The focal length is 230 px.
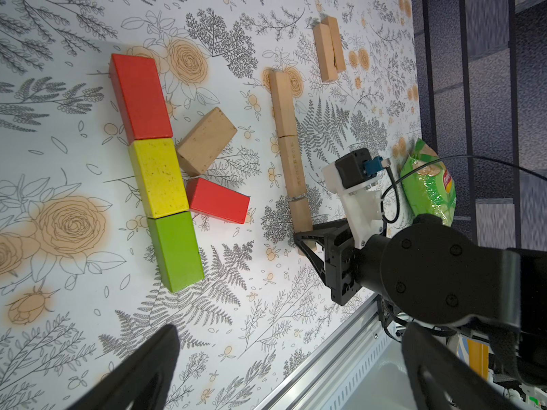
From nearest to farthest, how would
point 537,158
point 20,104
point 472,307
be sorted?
point 472,307 < point 20,104 < point 537,158

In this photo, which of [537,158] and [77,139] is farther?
[537,158]

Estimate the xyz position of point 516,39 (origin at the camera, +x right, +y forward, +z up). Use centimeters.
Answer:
(57.1, 50.3, 36.5)

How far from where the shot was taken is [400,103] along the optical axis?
1.768ft

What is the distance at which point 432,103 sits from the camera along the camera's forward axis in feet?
2.164

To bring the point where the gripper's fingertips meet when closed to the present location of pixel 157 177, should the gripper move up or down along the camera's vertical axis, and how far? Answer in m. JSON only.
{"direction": "up", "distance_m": 0.071}

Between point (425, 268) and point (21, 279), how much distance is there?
271mm

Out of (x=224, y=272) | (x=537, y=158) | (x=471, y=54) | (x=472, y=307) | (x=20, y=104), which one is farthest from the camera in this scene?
(x=471, y=54)

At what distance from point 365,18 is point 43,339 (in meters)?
0.619

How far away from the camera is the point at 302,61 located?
33.6 centimetres

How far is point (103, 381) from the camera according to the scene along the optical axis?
0.240 feet

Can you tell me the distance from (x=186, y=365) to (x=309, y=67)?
38.9 centimetres

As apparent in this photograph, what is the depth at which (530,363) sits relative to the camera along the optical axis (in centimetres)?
14.3

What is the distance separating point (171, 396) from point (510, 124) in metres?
0.837

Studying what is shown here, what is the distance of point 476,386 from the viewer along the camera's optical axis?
57 millimetres

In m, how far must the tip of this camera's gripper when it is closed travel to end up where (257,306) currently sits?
0.206

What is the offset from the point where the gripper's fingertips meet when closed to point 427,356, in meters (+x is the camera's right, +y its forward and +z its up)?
(0.043, -0.025, 0.005)

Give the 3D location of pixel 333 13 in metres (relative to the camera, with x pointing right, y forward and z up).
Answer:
(0.103, 0.382, 0.304)

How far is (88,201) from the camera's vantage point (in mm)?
191

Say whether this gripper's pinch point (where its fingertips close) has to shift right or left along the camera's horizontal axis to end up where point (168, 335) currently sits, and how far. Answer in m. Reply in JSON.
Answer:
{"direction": "left", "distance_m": 0.049}

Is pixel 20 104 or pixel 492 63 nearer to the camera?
pixel 20 104

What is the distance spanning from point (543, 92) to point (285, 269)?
2.296ft

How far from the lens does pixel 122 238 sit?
205 millimetres

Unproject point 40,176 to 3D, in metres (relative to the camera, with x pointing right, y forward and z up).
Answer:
(-0.166, 0.175, 0.019)

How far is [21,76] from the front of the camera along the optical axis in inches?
6.67

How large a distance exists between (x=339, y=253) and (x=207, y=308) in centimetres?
15.0

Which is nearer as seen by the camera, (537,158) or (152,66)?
(152,66)
